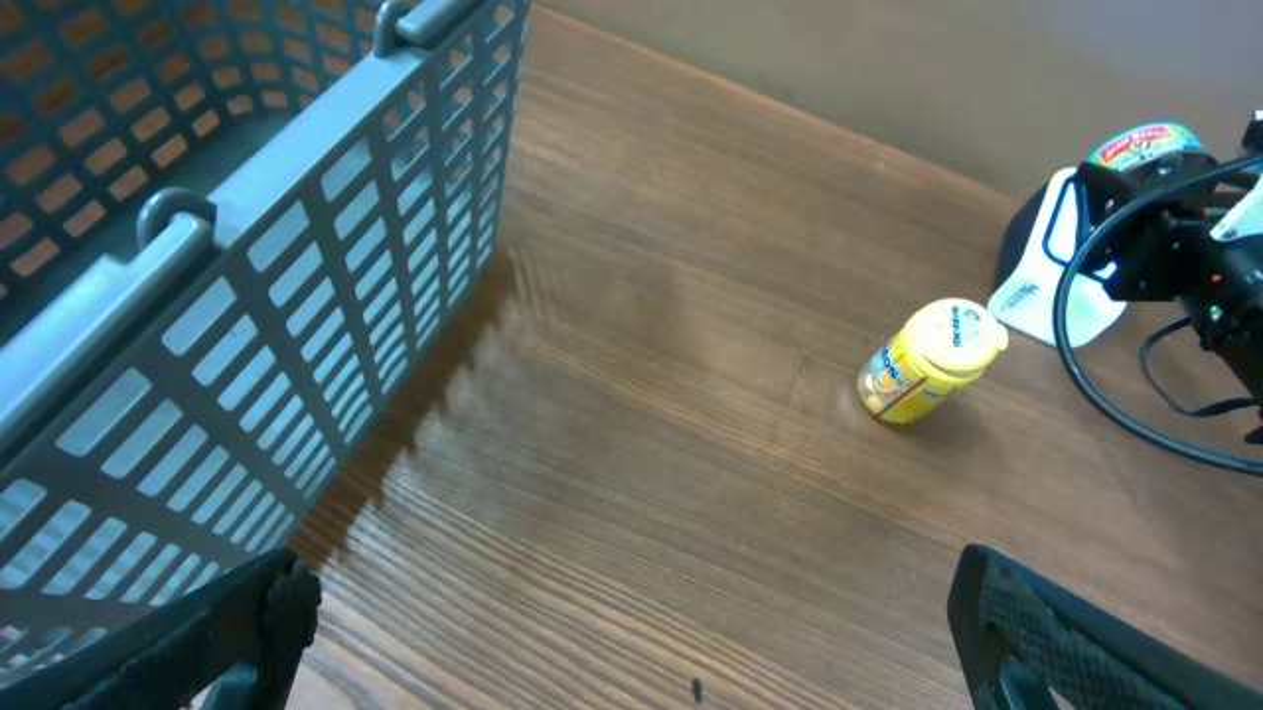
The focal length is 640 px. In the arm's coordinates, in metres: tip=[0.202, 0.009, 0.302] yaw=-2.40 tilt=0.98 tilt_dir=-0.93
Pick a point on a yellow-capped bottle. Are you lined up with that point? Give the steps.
Yellow-capped bottle: at (936, 355)
Going straight down, the gripper lands at: (544, 682)
Offset right in the image ≈ 0.230 m
Offset up in the image ≈ 0.184 m
Image right, in the arm's axes = (cos(yaw), sin(yaw)) = (cos(-2.40), sin(-2.40)) = (-0.737, -0.675)
Image up, in the arm's axes = (-sin(yaw), cos(yaw)) = (0.675, -0.737)
Move = offset right · image right + offset up · image up = 0.230 · (-0.737, -0.675) + 0.184 · (0.675, -0.737) = (-0.045, -0.291) m
Goal = tip + move = (0.202, 0.009) + (-0.045, -0.291) = (0.157, -0.282) m
Distance to move = √((-0.045)² + (-0.291)²) = 0.294 m
Lined up (within 0.02 m)? 0.294 ≥ 0.02, so no
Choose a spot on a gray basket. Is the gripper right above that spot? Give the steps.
Gray basket: at (218, 332)
Going straight down, the gripper lands at: (544, 682)
Offset right in the image ≈ -0.122 m
Offset up in the image ≈ 0.092 m
Image right, in the arm's axes = (cos(yaw), sin(yaw)) = (cos(-2.40), sin(-2.40)) = (-0.737, -0.675)
Image up, in the arm's axes = (-sin(yaw), cos(yaw)) = (0.675, -0.737)
Move = offset right · image right + offset up · image up = -0.122 · (-0.737, -0.675) + 0.092 · (0.675, -0.737) = (0.152, 0.015) m
Goal = tip + move = (0.202, 0.009) + (0.152, 0.015) = (0.354, 0.024) m
Distance to move = √(0.152² + 0.015²) = 0.153 m
Lined up (within 0.02 m)? 0.153 ≥ 0.02, so no
